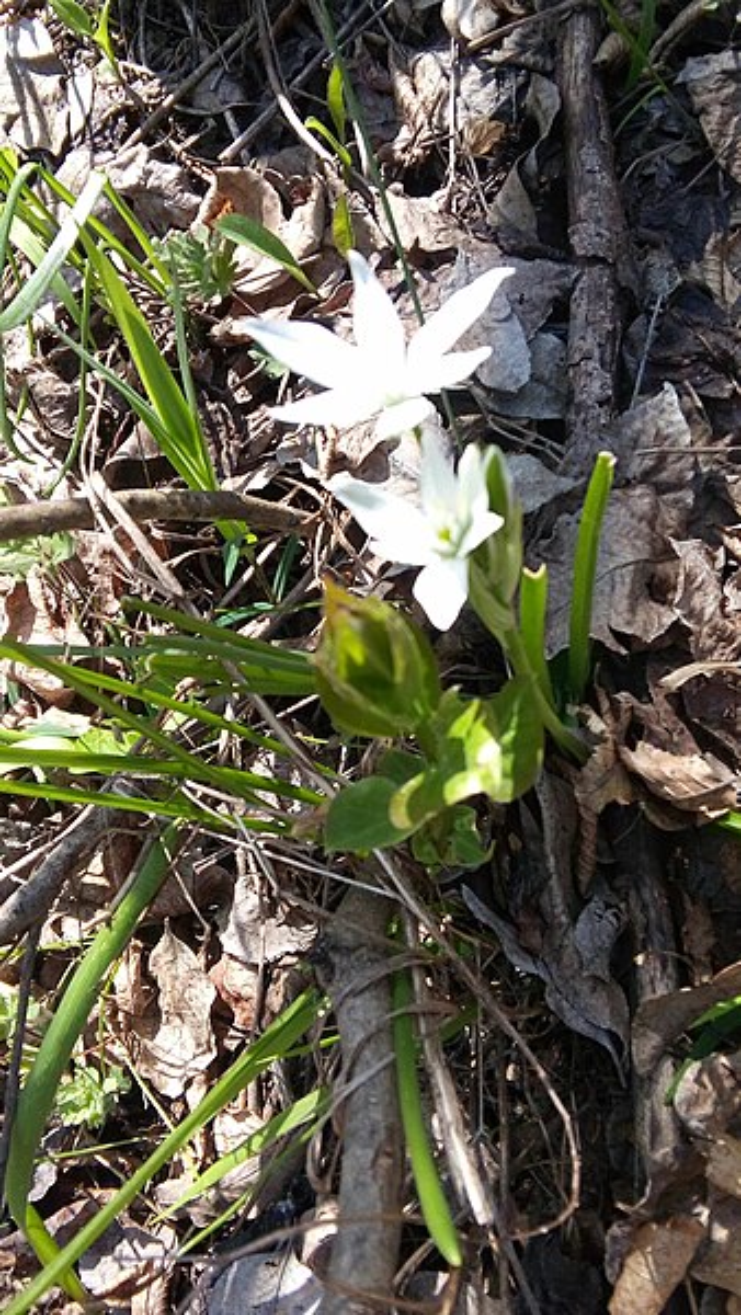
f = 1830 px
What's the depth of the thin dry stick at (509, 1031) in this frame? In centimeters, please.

27.6

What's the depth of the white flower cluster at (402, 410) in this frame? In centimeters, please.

25.4

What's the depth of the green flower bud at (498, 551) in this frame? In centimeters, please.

24.2

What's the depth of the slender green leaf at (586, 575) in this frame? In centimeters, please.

27.8

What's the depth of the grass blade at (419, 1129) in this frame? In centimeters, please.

26.0

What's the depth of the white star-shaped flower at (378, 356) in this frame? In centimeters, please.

25.8

